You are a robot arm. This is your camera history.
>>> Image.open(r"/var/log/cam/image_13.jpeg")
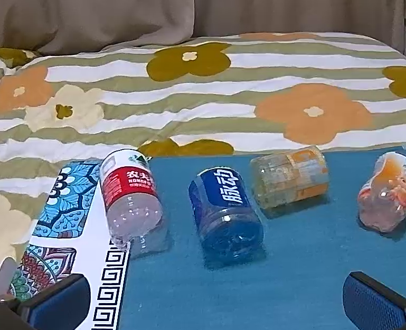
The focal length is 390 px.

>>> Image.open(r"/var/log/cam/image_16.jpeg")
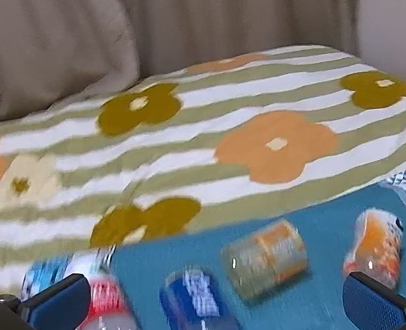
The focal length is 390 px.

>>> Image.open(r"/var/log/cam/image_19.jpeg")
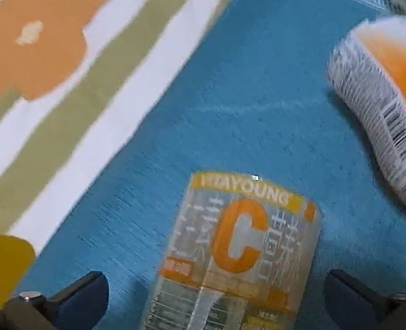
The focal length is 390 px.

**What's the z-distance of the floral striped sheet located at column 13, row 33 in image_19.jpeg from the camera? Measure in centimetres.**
Approximately 56.5 cm.

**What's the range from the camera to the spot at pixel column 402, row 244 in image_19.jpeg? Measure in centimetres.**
Approximately 17.1 cm.

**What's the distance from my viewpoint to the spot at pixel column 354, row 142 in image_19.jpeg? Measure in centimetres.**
Approximately 19.7 cm.

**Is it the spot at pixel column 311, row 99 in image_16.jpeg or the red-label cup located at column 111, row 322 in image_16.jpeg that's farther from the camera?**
The spot at pixel column 311, row 99 in image_16.jpeg.

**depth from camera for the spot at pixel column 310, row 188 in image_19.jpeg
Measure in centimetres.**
Approximately 19.2 cm.

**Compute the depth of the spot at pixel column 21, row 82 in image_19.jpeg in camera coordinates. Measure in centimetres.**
Approximately 51.8 cm.

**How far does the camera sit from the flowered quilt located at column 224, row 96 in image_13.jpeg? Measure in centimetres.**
Approximately 104.4 cm.

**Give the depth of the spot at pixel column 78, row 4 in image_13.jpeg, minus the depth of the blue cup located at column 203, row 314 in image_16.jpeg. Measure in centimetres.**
105.5 cm.

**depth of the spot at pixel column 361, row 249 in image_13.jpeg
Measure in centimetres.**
Approximately 39.3 cm.

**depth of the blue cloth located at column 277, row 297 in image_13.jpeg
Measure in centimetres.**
Approximately 35.9 cm.

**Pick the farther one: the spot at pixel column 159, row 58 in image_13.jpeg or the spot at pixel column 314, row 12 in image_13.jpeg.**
The spot at pixel column 314, row 12 in image_13.jpeg.

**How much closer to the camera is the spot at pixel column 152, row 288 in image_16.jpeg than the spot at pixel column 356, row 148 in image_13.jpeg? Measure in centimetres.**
39.9 cm.

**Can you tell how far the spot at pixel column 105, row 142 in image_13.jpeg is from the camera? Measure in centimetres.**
Approximately 95.0 cm.

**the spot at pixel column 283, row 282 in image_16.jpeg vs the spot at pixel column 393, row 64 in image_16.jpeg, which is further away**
The spot at pixel column 393, row 64 in image_16.jpeg.

